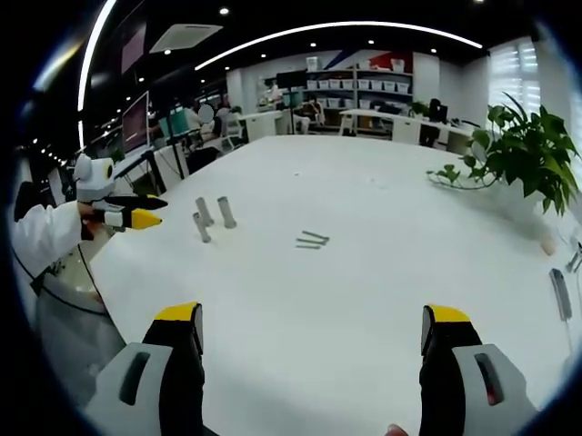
> Identify whichever of the surface at (310, 80) and the surface at (230, 179) lies farther from the camera.
the surface at (310, 80)
> the depth at the surface at (346, 60) (centimeters)? A rough figure will do.
~385 cm
> What distance is the surface at (256, 283) from the camera at (centimeters)? A rough figure will do.
~26 cm
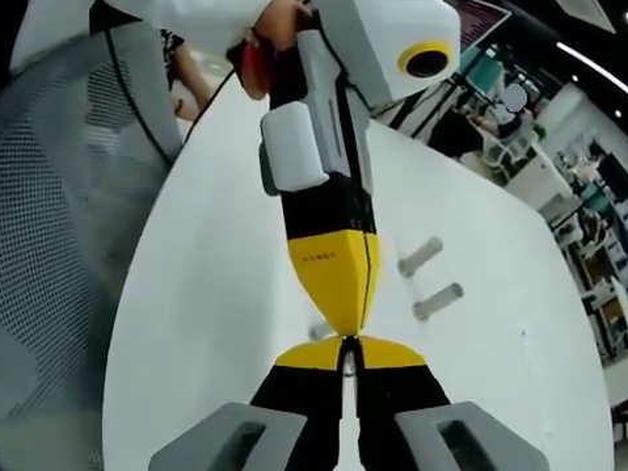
> Identify whichever of the surface at (434, 310) and the surface at (193, 129) lies farther from the camera.
the surface at (193, 129)
> the depth at the surface at (302, 38) (centimeters)? A rough figure will do.
~9 cm
> What distance is the surface at (498, 409) from the camera at (centimeters)? A rough figure will do.
~27 cm
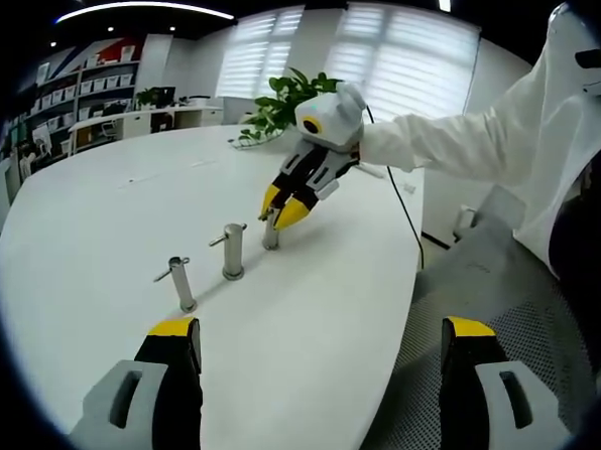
> Identify whichever of the surface at (214, 306) and the surface at (428, 248) lies farther from the camera.
the surface at (428, 248)
> the depth at the surface at (393, 109) (centimeters)? A rough figure will do.
~194 cm
> What distance is the surface at (366, 259) from the camera at (centimeters)? A rough figure will do.
~32 cm
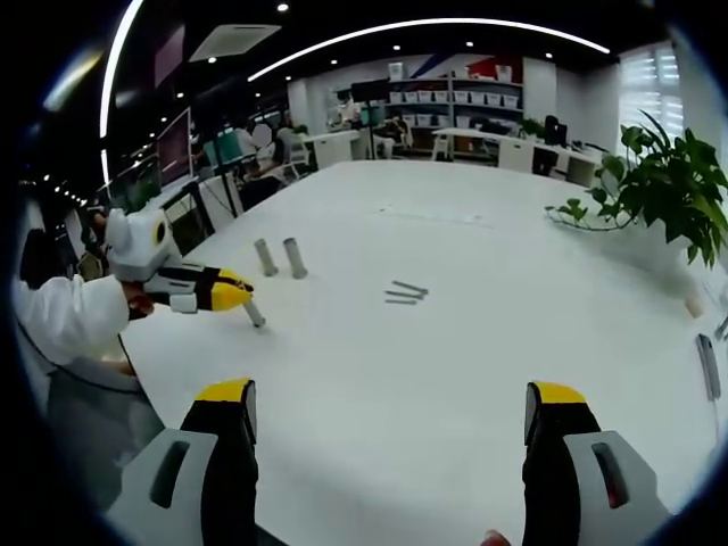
> Identify whichever of the surface at (241, 151) and the surface at (322, 410) lies farther from the camera.
the surface at (241, 151)
> the depth at the surface at (407, 79) (centimeters)? A rough figure will do.
~393 cm
> What distance is the surface at (534, 180) from the camera at (centimeters)? A rough figure will do.
~74 cm
